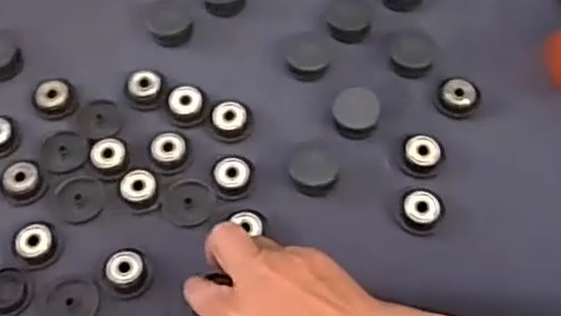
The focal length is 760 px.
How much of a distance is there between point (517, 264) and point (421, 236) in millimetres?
64

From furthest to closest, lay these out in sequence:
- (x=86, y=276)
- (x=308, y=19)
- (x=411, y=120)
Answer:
(x=308, y=19) > (x=411, y=120) > (x=86, y=276)

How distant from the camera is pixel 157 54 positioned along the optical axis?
1.869ft

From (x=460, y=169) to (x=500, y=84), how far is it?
0.242ft

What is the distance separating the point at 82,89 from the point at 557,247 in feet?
1.143

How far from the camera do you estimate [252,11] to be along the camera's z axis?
600mm

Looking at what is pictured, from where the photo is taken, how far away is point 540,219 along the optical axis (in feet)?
1.621

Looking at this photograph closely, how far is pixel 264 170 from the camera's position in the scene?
521 millimetres

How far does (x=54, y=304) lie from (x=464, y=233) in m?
0.269

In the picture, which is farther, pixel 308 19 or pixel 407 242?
pixel 308 19

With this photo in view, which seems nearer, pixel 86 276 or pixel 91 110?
pixel 86 276

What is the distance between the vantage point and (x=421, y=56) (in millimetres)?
559

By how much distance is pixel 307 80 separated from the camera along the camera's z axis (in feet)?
1.845

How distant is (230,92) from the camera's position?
21.81 inches

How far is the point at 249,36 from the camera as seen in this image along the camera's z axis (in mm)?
587

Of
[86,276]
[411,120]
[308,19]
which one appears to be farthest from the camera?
[308,19]

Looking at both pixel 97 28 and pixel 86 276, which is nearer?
pixel 86 276

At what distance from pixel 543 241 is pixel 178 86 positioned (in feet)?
0.903

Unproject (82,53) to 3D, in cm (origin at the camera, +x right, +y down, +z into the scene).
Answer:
(-14.8, -7.8, 57.6)

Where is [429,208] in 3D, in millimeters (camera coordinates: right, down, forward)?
(98, 33, 494)

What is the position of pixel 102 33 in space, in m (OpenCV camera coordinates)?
(-0.134, -0.094, 0.583)

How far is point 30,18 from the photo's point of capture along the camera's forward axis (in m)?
0.603

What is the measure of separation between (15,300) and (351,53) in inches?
11.46
